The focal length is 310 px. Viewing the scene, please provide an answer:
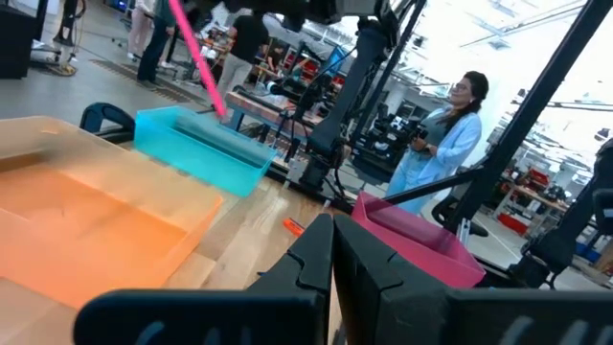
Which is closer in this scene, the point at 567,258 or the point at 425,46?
the point at 567,258

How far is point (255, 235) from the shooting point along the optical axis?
498 millimetres

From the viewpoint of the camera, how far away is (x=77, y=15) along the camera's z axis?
371.4cm

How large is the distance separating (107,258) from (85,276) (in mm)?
87

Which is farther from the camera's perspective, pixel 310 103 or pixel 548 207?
pixel 548 207

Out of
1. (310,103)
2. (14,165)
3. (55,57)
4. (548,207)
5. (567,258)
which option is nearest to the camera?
(14,165)

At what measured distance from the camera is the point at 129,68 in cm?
447.0

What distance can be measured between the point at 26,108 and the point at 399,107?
413.3 centimetres

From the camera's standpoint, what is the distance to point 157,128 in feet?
1.886

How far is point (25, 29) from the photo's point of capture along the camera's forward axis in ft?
9.568

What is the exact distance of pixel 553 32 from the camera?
398.8 centimetres

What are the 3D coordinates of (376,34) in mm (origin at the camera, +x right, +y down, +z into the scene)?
(143, -294, 645)

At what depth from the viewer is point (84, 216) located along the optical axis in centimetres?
36.8

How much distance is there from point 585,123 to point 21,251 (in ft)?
18.063

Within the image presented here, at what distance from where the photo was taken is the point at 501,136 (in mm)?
696

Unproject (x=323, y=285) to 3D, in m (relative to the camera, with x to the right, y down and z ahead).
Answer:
(0.003, 0.021, 0.061)

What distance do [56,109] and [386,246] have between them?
3.299 meters
